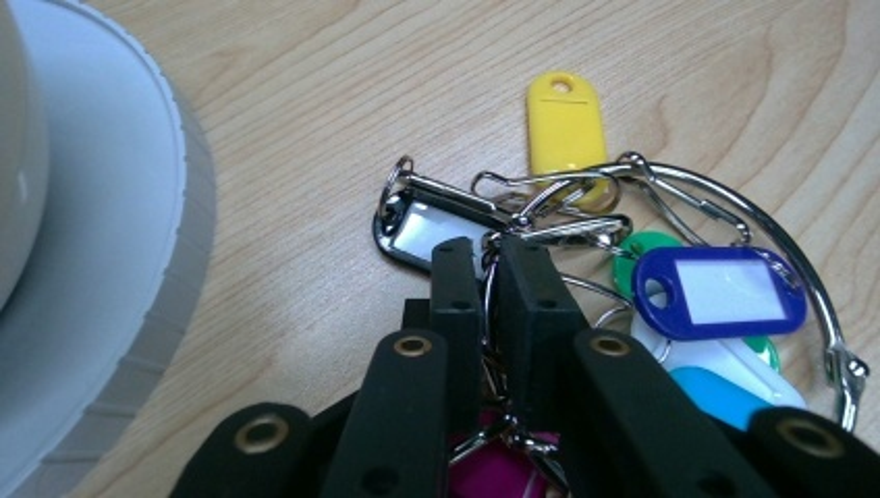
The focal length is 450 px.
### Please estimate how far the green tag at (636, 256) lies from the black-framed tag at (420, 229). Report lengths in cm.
around 5.5 cm

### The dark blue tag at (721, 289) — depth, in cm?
around 10.2 cm

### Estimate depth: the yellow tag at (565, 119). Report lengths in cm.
around 13.2 cm

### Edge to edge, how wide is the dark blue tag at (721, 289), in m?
around 0.021 m

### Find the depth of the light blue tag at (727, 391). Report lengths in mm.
around 79 mm

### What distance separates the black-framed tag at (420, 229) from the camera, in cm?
around 11.8 cm

